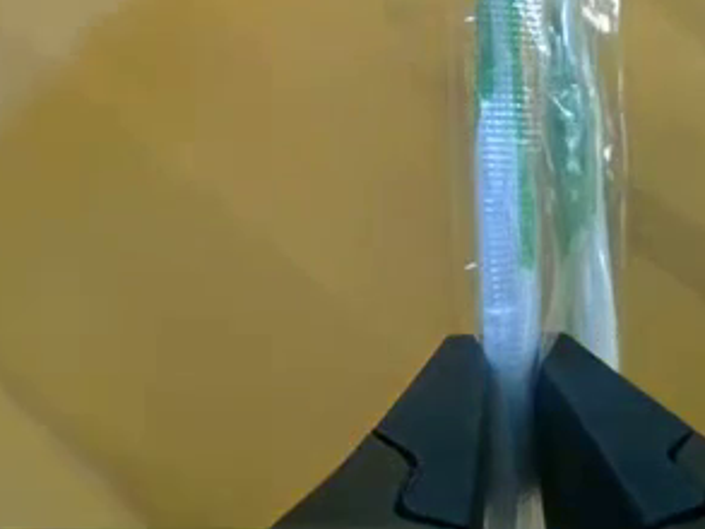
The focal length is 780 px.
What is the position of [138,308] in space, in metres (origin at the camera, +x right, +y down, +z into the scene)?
(-0.042, 0.009, 0.160)

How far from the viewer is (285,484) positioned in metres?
0.15

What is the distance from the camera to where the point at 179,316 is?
159mm

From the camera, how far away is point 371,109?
159 millimetres

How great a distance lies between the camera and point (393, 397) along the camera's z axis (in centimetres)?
14.8

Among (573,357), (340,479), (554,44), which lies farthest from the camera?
(554,44)

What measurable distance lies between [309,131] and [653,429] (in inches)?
4.17

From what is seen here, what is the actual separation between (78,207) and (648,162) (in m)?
0.12

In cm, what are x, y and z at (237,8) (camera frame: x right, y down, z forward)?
(-2.4, -5.5, 16.8)

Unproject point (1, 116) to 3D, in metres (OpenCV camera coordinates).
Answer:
(-0.073, -0.031, 0.170)

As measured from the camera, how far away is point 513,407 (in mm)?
91

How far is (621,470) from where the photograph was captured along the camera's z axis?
65 millimetres

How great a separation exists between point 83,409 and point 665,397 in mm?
111

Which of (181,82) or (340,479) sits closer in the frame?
(340,479)

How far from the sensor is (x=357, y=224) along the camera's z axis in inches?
6.13

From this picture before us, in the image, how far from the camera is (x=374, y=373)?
0.15 m

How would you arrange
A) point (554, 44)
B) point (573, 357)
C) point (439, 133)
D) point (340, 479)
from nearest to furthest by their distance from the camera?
point (340, 479) < point (573, 357) < point (554, 44) < point (439, 133)

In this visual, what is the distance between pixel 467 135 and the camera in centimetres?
15.4

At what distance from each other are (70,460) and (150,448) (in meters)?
0.02

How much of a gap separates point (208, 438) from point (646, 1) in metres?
0.12

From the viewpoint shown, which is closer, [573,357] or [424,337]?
[573,357]

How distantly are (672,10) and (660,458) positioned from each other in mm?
115

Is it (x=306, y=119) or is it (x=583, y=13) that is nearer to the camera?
(x=583, y=13)
